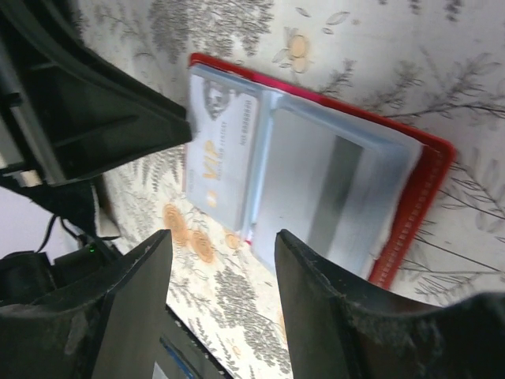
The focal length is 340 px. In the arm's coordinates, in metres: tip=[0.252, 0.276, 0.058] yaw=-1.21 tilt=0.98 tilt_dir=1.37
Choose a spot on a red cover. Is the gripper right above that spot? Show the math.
Red cover: at (438, 154)
Where the gripper would land: (285, 209)
Offset right in the image ≈ 0.058 m
Offset up in the image ≈ 0.040 m
Image right, in the arm's axes = (cos(yaw), sin(yaw)) = (cos(-1.21), sin(-1.21)) = (0.353, -0.936)
Image up, in the arm's axes = (-sin(yaw), cos(yaw)) = (0.936, 0.353)
Move = offset right * image right + offset up * image up = 0.058 * (0.353, -0.936) + 0.040 * (0.936, 0.353) = (0.058, -0.040) m
Goal = tip + move = (0.252, 0.276) + (0.058, -0.040) = (0.310, 0.236) m
Length of the move = sqrt(0.058^2 + (-0.040)^2) = 0.070 m
Lined up (within 0.02 m)? 0.070 >= 0.02, so no
